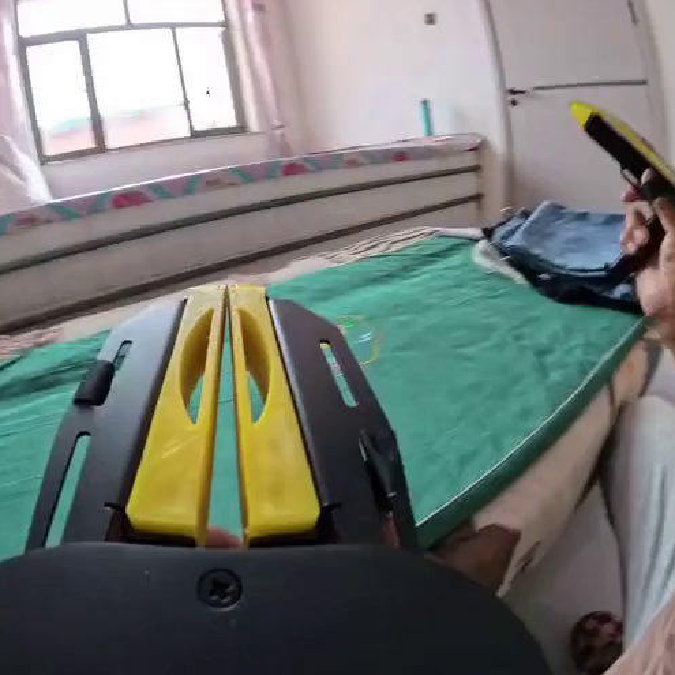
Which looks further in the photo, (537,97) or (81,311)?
(537,97)

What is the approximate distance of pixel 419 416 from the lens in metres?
0.643

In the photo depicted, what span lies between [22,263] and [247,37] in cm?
432.6

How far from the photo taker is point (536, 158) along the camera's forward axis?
2.888 m

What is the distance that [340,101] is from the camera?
4151mm

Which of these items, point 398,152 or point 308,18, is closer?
point 398,152

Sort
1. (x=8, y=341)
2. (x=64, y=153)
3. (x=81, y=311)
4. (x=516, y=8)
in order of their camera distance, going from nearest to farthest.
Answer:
(x=8, y=341)
(x=81, y=311)
(x=516, y=8)
(x=64, y=153)

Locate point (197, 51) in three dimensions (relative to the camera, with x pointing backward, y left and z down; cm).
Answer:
(-373.8, 156.7, -361.0)

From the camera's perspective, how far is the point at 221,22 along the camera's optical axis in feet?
12.435

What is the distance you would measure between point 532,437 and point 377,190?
2.372 meters

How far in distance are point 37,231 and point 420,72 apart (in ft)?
12.065

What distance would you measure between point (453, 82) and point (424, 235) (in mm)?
2405

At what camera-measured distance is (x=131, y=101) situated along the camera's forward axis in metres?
3.445

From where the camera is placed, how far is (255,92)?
13.879 feet

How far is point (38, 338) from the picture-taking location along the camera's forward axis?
3.212 feet

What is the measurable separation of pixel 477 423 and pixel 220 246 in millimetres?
1779

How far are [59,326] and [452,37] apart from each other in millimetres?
3881

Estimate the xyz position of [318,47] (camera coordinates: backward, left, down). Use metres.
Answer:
(-3.985, 0.028, -3.593)

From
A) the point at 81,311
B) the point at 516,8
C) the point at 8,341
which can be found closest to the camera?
the point at 8,341

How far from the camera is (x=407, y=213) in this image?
2890mm

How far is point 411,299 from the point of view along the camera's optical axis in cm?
109.1

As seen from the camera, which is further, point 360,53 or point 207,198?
point 360,53

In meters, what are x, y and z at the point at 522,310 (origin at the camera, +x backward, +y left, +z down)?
(-0.957, -0.482, -0.060)
